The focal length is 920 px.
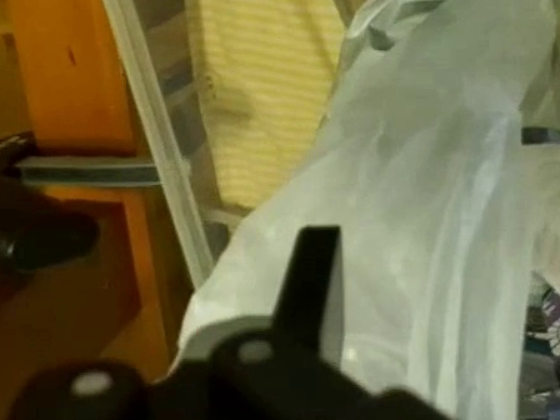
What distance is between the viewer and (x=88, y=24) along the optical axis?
1.698ft

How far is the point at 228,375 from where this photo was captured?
114mm

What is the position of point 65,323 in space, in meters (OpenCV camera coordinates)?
(-0.109, 0.058, 0.505)

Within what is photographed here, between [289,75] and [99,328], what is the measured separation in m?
0.20

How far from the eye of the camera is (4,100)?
1713 millimetres

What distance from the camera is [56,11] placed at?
1.713 feet

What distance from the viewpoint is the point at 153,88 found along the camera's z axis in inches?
13.22

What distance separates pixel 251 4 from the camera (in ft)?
1.93

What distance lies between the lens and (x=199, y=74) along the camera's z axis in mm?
624

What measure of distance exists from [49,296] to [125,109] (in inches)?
4.39

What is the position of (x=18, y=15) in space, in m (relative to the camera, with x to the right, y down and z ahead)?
(-0.143, -0.109, 0.531)

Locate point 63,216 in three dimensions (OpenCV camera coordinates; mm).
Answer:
(-103, 2, 466)

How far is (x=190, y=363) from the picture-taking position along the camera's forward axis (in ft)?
0.41

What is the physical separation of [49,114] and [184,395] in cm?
45.2

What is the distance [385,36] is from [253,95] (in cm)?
28.4

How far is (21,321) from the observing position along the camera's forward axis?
472 mm
